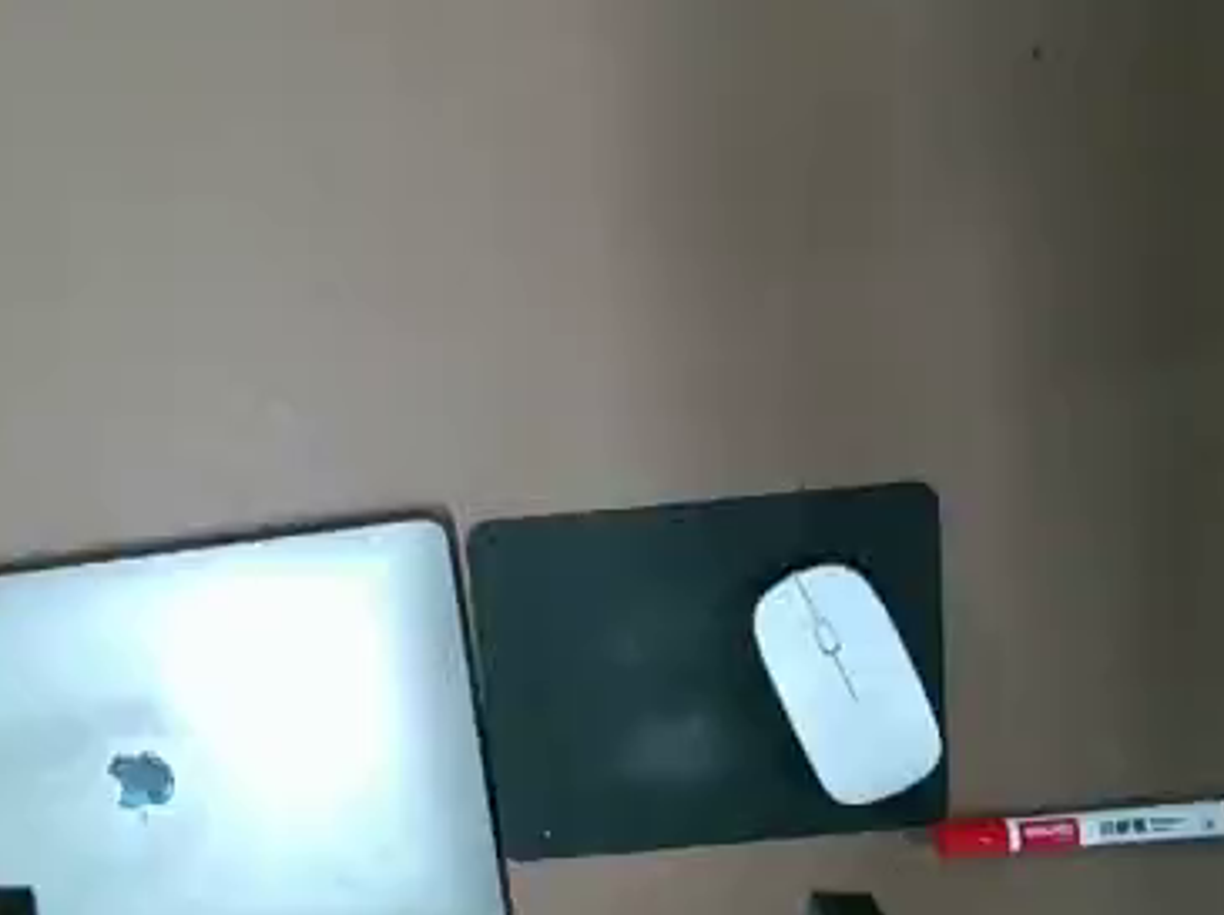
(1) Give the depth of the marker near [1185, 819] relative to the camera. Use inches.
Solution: 23.1 in
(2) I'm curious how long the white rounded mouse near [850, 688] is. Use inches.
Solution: 4.4 in
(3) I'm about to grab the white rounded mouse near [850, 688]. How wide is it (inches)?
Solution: 2.3 in
